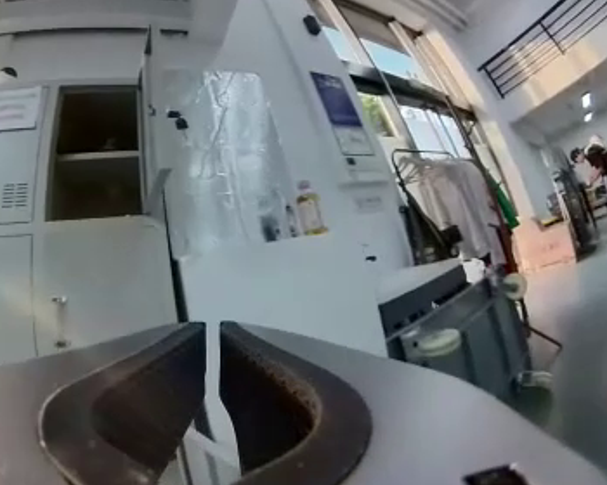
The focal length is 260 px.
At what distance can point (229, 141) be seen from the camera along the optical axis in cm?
77.7

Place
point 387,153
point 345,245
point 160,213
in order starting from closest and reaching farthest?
point 160,213, point 345,245, point 387,153

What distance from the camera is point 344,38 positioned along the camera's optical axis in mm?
2632

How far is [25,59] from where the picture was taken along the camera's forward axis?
0.63 m

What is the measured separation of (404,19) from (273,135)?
16.022 feet

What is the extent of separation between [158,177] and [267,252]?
0.32m

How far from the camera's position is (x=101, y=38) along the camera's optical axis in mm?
881

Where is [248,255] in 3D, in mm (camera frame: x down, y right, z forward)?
(32, -123, 601)

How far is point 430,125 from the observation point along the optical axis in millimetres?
2961

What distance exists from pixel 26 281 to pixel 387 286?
1154 mm

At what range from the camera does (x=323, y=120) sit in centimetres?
156.4

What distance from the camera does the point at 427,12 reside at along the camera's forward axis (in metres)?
3.69

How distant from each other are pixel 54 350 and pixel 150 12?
1694 mm

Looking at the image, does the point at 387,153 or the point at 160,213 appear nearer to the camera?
the point at 160,213

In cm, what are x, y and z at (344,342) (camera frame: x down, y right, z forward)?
(25.5, 11.0, 69.5)

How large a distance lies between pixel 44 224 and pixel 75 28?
1.42 m

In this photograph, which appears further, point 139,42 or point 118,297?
point 139,42

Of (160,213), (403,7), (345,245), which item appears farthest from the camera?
(403,7)

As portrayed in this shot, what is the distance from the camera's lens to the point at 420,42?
3.94 m

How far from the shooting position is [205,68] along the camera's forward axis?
47.36 inches

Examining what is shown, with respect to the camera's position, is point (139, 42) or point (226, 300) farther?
point (139, 42)

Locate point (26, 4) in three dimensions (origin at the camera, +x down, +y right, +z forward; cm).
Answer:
(-130.0, -143.3, 52.1)

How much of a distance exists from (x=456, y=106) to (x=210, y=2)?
391.7cm
